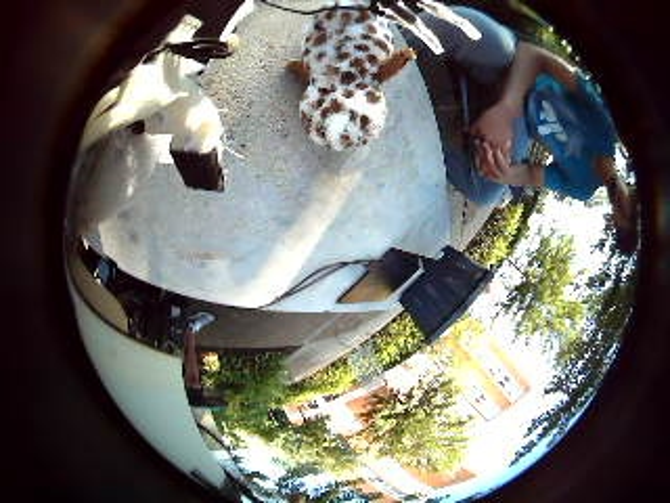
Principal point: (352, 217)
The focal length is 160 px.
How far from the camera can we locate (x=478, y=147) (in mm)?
311

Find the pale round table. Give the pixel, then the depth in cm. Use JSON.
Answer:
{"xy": [273, 210], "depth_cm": 20.6}

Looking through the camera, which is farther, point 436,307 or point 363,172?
point 436,307

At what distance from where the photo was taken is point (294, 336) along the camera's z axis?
1548mm

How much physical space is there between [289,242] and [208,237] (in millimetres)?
128

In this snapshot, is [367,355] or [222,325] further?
[367,355]

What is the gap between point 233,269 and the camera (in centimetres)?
22.3

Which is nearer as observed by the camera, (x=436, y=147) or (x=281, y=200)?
(x=281, y=200)

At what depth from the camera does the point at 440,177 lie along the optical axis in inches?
15.42

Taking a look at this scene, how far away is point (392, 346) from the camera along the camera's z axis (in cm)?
346.4

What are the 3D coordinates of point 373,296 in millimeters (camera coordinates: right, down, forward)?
(93, 252, 583)

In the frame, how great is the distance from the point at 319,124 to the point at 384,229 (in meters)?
0.29

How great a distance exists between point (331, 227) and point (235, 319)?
128.8 cm

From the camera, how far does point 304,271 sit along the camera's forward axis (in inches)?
12.37

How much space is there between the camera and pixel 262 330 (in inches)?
46.81

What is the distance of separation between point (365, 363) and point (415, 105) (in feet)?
16.47

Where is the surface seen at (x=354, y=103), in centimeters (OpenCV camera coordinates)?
(0.4, -10.8, 10.9)

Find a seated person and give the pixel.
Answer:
(534, 126)

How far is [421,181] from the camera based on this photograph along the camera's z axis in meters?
0.35
